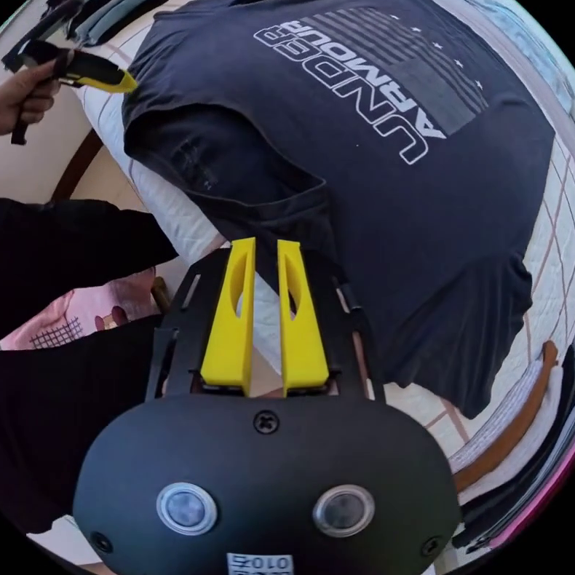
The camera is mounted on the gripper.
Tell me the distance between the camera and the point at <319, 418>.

5.0 cm.

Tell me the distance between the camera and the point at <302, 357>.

7.0 cm.

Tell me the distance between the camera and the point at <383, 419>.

5.0 cm.

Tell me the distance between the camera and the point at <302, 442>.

4.5 cm.

